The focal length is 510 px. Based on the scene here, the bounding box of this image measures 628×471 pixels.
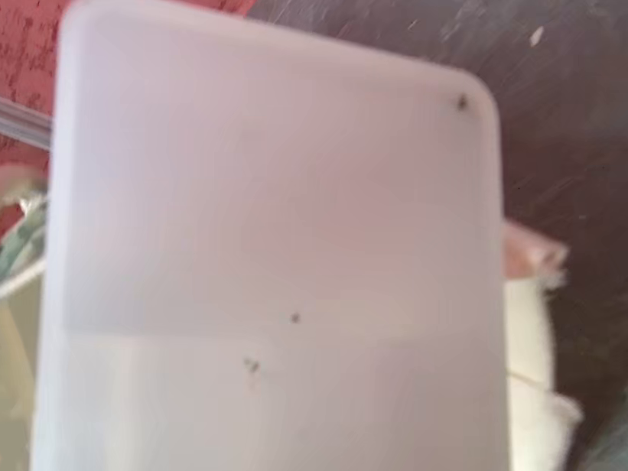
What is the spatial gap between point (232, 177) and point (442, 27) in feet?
0.94

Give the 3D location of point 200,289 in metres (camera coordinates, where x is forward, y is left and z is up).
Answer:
(0.064, 0.015, -0.007)

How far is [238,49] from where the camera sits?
7.4 centimetres

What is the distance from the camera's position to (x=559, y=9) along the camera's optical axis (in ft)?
0.86

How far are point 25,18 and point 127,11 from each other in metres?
0.71

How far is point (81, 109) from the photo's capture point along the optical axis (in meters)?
0.07

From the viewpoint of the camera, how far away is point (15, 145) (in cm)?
79.7

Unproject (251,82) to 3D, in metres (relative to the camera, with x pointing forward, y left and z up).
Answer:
(0.073, 0.009, 0.019)

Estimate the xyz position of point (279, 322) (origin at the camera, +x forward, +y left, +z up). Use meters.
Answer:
(0.067, 0.005, -0.011)

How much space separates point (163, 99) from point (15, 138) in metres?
0.87

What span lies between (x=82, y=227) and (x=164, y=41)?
2.6 cm

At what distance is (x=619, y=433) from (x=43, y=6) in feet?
2.32

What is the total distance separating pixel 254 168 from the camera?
70 millimetres

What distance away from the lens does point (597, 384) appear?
196 millimetres

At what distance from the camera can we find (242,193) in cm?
6.9

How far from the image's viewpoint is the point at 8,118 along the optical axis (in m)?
0.78

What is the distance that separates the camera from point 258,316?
0.07 meters

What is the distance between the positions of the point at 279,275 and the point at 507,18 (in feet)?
0.86
